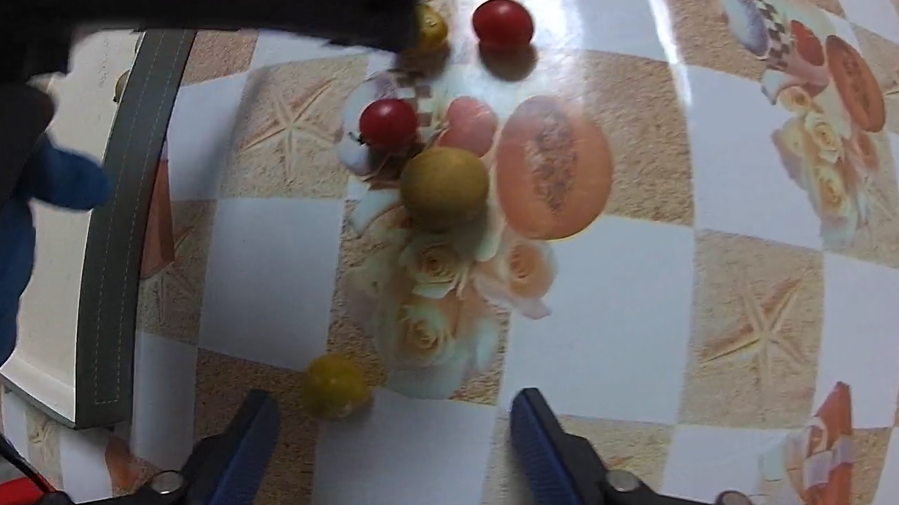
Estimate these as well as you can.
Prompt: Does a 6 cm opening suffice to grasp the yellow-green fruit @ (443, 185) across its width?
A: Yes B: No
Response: A

